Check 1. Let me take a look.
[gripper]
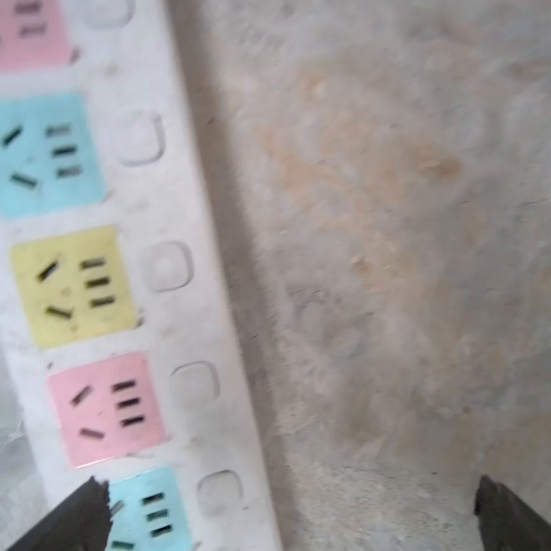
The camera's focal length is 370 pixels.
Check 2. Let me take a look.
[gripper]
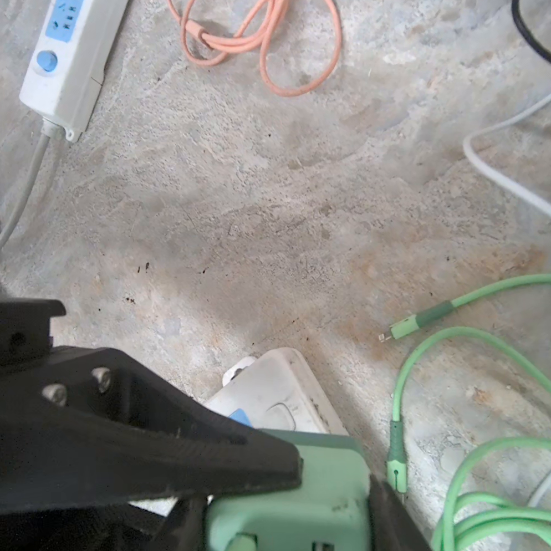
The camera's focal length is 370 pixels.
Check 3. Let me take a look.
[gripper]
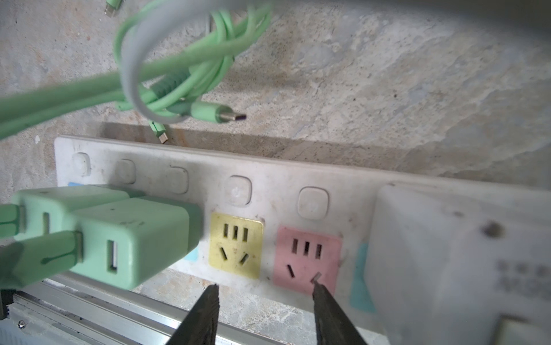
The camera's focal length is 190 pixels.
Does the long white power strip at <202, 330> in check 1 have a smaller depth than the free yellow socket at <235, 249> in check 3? no
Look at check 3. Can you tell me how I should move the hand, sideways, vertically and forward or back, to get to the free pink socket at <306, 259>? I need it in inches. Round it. right 1 in, up 0 in, forward 1 in
